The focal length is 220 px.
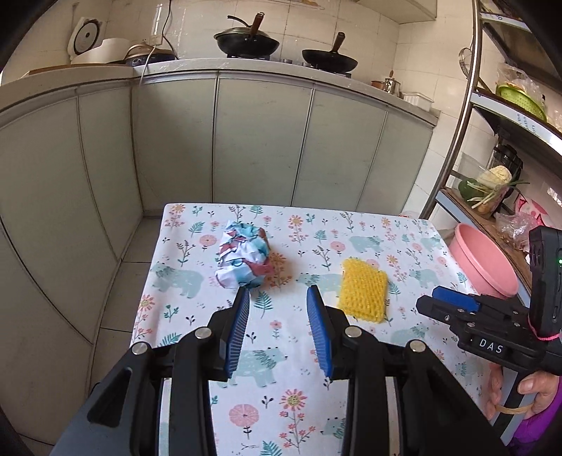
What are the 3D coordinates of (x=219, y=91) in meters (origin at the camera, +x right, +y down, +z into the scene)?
(-0.246, -0.590, 0.694)

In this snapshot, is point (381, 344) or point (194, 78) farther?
point (194, 78)

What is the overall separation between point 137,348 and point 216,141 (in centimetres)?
92.6

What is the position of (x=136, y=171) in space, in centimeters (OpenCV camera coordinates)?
(-68.1, -31.9, 82.3)

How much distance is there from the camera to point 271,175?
99.5cm

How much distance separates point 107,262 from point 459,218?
1.25 meters

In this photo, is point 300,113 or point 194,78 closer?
point 194,78

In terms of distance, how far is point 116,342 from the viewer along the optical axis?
50.7cm

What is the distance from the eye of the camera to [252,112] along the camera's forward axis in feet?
2.57

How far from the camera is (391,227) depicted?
36.6cm

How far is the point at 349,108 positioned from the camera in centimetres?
82.2

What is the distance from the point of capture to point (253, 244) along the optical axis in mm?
220

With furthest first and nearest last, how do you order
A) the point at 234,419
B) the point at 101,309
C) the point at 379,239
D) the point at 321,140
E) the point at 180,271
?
the point at 321,140 → the point at 101,309 → the point at 379,239 → the point at 180,271 → the point at 234,419

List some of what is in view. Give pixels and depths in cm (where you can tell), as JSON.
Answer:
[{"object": "bear-and-flower table", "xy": [266, 368], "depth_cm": 16.5}, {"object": "crumpled paper wad", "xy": [242, 259], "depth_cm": 20.4}, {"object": "metal shelf", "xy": [467, 116]}]

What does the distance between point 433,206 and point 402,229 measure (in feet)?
1.44

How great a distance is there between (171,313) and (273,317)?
10.4 centimetres

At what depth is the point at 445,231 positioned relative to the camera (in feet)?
2.17

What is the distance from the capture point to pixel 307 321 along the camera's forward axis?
210mm
